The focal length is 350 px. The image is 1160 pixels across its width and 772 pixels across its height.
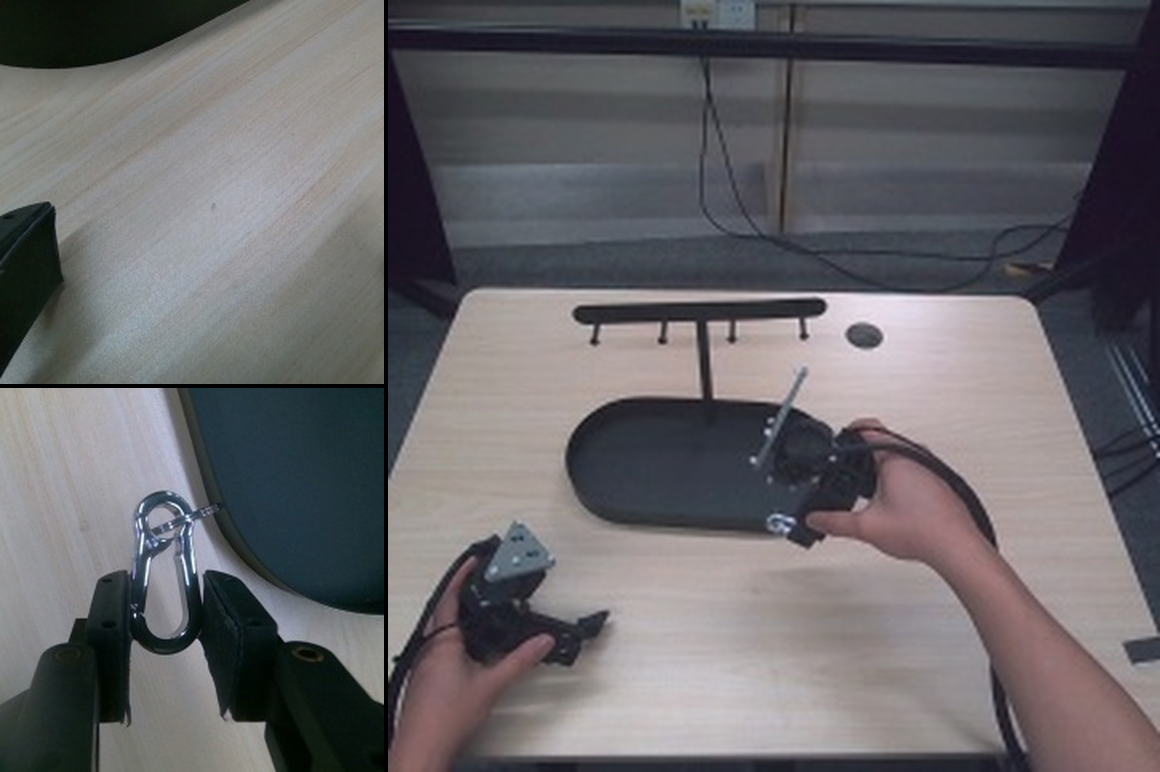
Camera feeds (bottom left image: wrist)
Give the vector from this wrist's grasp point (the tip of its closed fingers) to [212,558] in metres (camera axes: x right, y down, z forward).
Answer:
(0.019, -0.018, 0.074)

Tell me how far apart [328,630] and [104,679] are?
0.152m

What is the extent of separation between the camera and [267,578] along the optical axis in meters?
0.181

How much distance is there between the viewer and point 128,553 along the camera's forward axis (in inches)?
7.08

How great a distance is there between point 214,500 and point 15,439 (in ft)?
0.355

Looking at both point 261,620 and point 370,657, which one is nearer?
point 261,620

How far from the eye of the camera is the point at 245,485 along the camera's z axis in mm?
184

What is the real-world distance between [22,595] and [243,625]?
5.50 inches

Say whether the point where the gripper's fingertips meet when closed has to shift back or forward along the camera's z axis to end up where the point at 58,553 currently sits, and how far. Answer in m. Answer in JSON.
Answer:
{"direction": "forward", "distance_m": 0.063}

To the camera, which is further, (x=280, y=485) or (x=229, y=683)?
(x=280, y=485)

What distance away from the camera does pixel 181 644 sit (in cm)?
9.8

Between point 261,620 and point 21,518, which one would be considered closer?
point 261,620

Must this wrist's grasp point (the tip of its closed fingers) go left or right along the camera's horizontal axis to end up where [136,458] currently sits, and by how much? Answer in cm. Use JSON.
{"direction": "left", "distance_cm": 1.9}

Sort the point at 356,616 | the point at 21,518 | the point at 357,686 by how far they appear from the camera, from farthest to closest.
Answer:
the point at 356,616
the point at 21,518
the point at 357,686

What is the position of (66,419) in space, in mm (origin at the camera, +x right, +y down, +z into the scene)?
(-65, -83, 171)

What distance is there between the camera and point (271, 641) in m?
0.077

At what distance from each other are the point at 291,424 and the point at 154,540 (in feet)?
0.416

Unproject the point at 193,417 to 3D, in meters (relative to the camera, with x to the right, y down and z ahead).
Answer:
(0.000, -0.080, 0.173)

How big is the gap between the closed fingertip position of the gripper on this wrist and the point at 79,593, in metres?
0.082

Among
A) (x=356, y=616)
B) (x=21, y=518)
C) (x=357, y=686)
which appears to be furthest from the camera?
(x=356, y=616)

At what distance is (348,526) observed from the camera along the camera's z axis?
0.191 metres

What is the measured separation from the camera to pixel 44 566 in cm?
17.4

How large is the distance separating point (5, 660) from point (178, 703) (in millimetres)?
97

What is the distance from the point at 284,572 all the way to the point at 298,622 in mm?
28

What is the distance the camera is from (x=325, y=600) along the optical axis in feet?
0.631

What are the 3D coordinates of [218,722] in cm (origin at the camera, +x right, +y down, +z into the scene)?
(1.3, 7.8, 19.3)

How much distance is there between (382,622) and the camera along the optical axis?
0.200 metres
